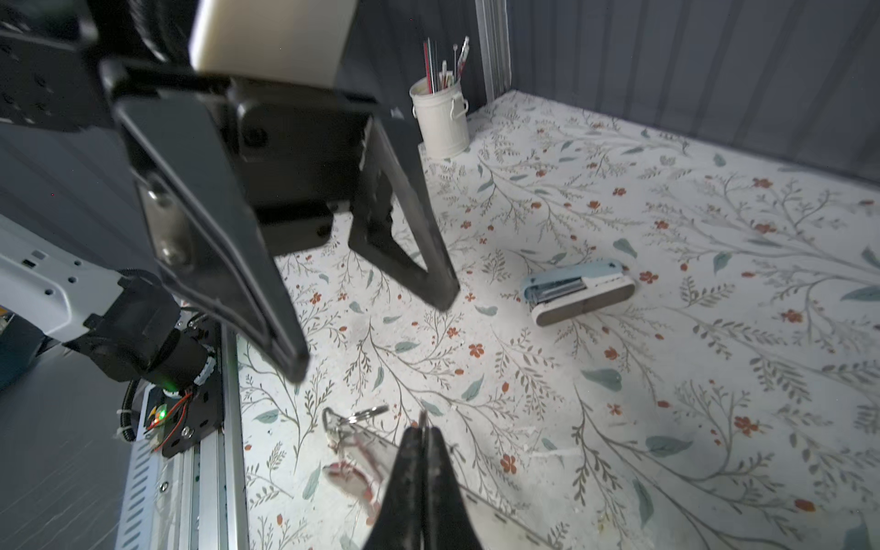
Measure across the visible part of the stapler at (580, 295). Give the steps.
Real size ≈ 4.8 cm
Edge pixels: (571, 266), (585, 312)
Apparent size = √((585 − 571)² + (312 − 266)²) = 48 px
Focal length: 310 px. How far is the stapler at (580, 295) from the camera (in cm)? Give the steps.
Depth = focal length × real size / apparent size = 310 × 4.8 / 48 = 31.0 cm
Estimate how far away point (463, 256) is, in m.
0.432
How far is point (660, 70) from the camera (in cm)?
47.3
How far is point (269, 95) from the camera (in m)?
0.112
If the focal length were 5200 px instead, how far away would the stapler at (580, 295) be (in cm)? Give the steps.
Depth = focal length × real size / apparent size = 5200 × 4.8 / 48 = 520.0 cm
